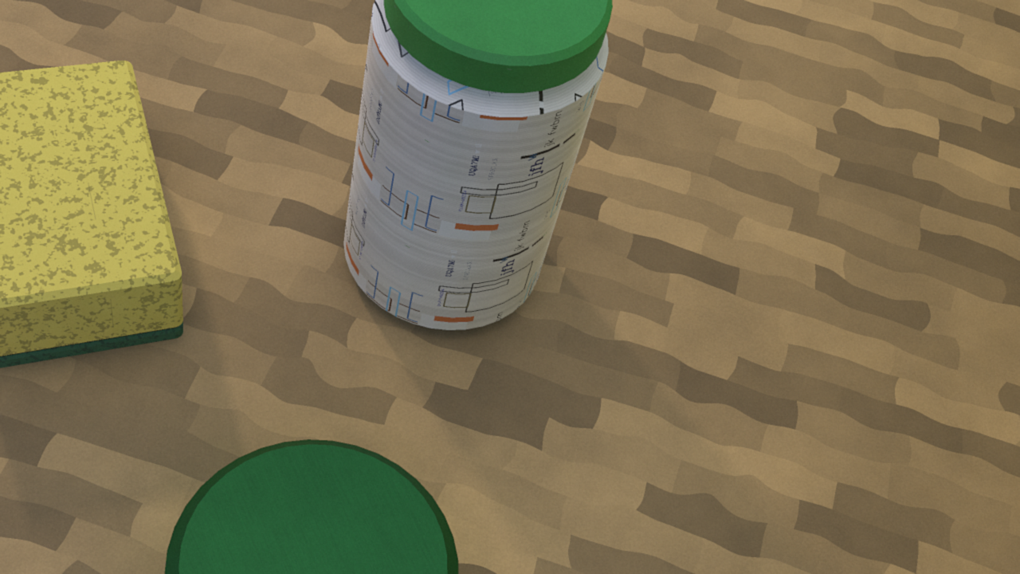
Tell me which of the surface at <154, 112> and the surface at <136, 253> sits nearer to the lens.
Answer: the surface at <136, 253>
Depth reading at the surface at <711, 483>? Roughly is fine.
Answer: about 471mm
i need the depth for the surface at <49, 115>
Roughly is fine.
Answer: about 470mm
